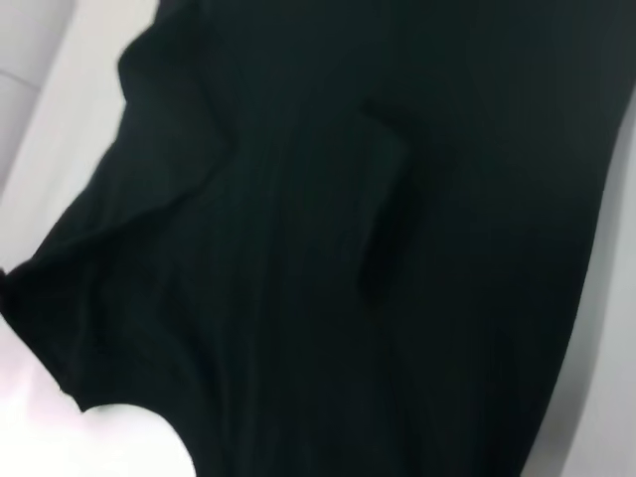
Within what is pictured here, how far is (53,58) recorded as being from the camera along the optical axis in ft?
2.60

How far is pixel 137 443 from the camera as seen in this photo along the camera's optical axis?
16.95 inches

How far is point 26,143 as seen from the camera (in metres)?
0.72

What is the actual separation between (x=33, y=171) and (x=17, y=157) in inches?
3.05

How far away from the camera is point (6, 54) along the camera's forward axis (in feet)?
2.48

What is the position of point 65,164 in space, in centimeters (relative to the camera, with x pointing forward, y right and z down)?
(60.8, -25.9, -7.6)

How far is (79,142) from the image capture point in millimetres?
597

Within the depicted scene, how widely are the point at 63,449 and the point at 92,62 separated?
0.39m

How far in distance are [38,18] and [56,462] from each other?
0.57 meters

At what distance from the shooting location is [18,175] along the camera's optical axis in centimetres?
70.7

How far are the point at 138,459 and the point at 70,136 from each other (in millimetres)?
353

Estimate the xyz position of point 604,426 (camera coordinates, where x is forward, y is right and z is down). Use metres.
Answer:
(0.261, 0.121, 0.080)

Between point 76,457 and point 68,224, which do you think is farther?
point 68,224

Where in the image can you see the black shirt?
(348, 249)

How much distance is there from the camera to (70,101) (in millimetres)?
659

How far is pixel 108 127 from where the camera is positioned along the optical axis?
55.8 centimetres
